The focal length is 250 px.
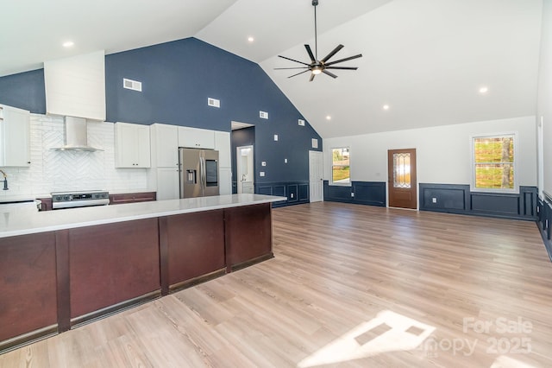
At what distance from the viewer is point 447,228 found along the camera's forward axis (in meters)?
5.32

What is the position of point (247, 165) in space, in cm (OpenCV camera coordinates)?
(-94, -60, 827)

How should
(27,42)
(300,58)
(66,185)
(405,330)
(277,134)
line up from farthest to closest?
(277,134) → (300,58) → (66,185) → (27,42) → (405,330)

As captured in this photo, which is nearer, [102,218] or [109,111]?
[102,218]

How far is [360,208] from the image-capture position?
8.16m

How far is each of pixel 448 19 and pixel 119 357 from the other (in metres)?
6.59

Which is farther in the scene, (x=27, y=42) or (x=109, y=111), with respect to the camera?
(x=109, y=111)

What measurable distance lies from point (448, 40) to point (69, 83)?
270 inches

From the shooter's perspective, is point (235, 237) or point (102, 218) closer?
point (102, 218)

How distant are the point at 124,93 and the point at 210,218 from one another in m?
3.74

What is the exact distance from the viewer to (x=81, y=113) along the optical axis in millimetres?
4195

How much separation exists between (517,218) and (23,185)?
392 inches

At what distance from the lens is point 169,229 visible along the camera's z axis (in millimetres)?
2596

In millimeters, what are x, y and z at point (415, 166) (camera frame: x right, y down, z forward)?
(4238, -538, 7742)

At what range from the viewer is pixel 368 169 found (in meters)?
8.78

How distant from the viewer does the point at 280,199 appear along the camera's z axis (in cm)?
352

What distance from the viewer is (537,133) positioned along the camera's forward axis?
222 inches

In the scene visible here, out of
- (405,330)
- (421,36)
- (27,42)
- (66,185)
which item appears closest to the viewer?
(405,330)

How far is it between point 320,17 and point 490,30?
3085mm

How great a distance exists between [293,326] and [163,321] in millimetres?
1078

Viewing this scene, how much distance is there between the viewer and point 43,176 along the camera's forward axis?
412 centimetres

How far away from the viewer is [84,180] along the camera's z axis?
4523 millimetres

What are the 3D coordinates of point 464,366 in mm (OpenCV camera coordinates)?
(1160, 1123, 1566)
